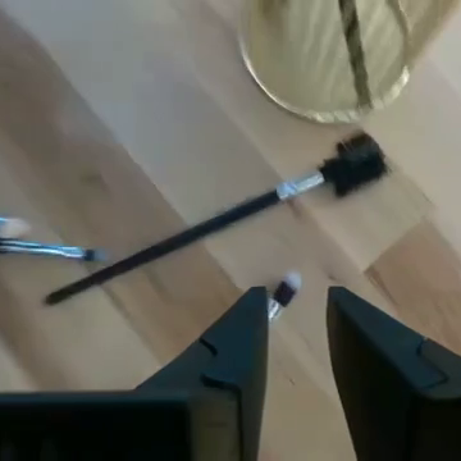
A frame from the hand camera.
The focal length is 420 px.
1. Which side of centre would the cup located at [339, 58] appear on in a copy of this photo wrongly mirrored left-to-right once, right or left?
Left
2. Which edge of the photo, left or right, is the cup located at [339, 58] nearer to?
Right
